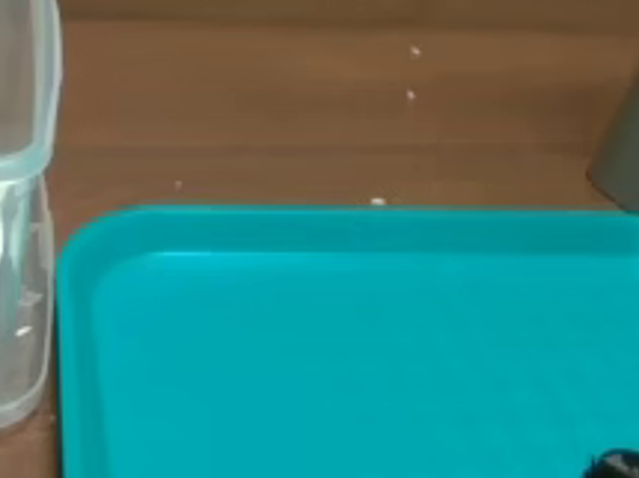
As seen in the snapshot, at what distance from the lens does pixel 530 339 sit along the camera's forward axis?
0.408m

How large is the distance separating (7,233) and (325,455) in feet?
0.421

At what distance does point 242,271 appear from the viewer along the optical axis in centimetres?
40.4

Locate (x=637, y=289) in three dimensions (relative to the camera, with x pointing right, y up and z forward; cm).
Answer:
(13.2, -2.0, 45.2)

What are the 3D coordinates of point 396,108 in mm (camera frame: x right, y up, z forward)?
(41, 75, 563)

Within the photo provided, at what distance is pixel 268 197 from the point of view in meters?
0.459

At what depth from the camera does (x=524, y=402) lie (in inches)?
14.79

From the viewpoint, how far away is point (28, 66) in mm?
341

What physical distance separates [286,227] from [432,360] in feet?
0.272

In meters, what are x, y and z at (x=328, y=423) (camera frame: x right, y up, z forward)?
(0.001, -0.062, 0.345)

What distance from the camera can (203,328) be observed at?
36.9 cm

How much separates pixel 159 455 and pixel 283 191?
18.2 centimetres

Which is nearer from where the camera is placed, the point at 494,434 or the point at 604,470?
the point at 604,470

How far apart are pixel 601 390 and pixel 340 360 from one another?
0.320ft

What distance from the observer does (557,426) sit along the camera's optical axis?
36.9 cm

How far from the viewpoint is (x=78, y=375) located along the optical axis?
32.8cm

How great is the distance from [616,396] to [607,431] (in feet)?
0.069

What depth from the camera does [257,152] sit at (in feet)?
1.614

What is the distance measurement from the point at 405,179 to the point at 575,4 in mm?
278
